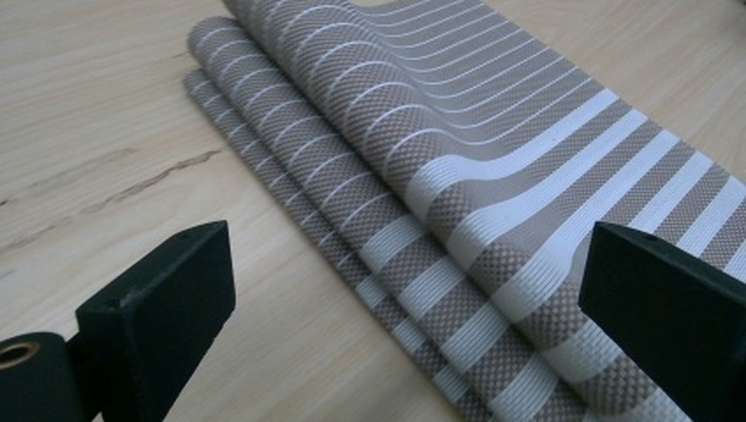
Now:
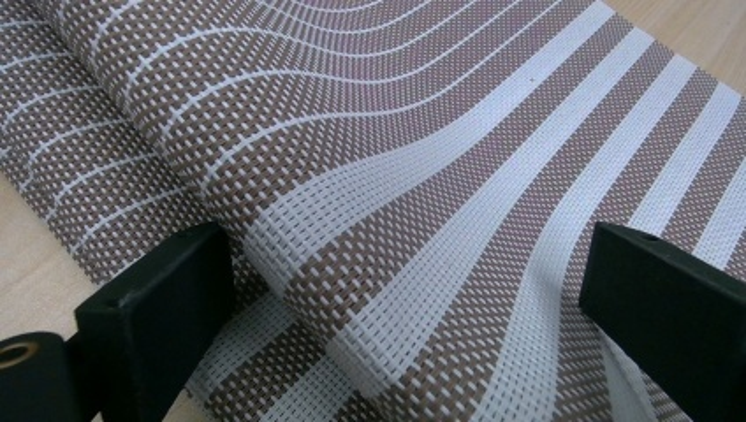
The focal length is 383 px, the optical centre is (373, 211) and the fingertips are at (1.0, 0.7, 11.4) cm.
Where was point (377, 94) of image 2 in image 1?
[457, 131]
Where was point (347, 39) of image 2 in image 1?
[440, 99]
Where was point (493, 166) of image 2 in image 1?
[528, 186]
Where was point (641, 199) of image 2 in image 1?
[628, 223]
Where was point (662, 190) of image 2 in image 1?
[643, 220]
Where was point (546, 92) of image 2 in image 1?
[563, 148]
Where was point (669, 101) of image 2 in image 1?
[654, 162]
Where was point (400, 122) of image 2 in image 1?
[471, 149]
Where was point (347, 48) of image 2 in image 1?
[441, 104]
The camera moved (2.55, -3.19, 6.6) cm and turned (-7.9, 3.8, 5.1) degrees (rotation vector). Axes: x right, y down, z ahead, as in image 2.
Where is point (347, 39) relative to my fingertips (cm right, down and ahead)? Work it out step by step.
In image 1: (440, 99)
Lens distortion: small
Without the rotation = (440, 99) rotated by (7.9, -3.8, -5.1) degrees = (404, 35)
Parallax in x = 404 - 347 = 57 px
Pixels from centre = 404 - 373 = 31 px
Depth = (focal length * move right - pixels from centre * move ahead) / parallax = (383 * 2.55 - 31 * 6.6) / 57 = (976.65 - 204.6) / 57 = 772.05 / 57 = 13.5 cm
Right of the camera = (x - centre x) * depth / focal length = (347 - 373) * 13.5 / 383 = -0.9 cm
Down from the camera = (y - centre y) * depth / focal length = (39 - 211) * 13.5 / 383 = -6.1 cm
Offset = (right, down, depth) - fingertips = (-0.9, -6.1, 13.5) - (1.0, 0.7, 11.4) = (-1.9, -6.8, 2.1) cm
Between the fingers? no
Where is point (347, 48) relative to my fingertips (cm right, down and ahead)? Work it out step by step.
In image 1: (441, 104)
Lens distortion: small
Without the rotation = (441, 104) rotated by (7.9, -3.8, -5.1) degrees = (405, 41)
Parallax in x = 405 - 347 = 58 px
Pixels from centre = 405 - 373 = 32 px
Depth = (focal length * move right - pixels from centre * move ahead) / parallax = (383 * 2.55 - 32 * 6.6) / 58 = (976.65 - 211.2) / 58 = 765.45 / 58 = 13.2 cm
Right of the camera = (x - centre x) * depth / focal length = (347 - 373) * 13.2 / 383 = -0.9 cm
Down from the camera = (y - centre y) * depth / focal length = (48 - 211) * 13.2 / 383 = -5.6 cm
Offset = (right, down, depth) - fingertips = (-0.9, -5.6, 13.2) - (1.0, 0.7, 11.4) = (-1.9, -6.3, 1.8) cm
Between the fingers? no
